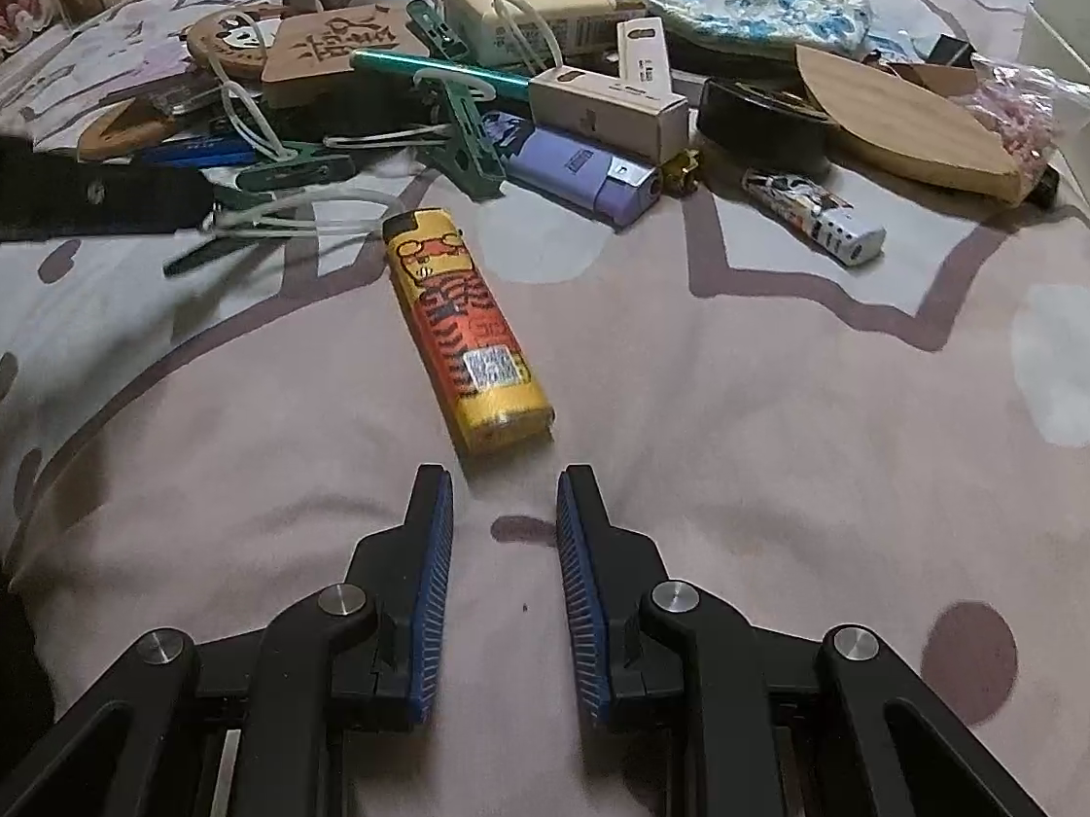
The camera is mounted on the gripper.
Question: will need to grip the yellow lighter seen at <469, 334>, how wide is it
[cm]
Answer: Close to 2.2 cm.

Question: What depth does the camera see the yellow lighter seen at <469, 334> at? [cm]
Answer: It's 13.7 cm away.

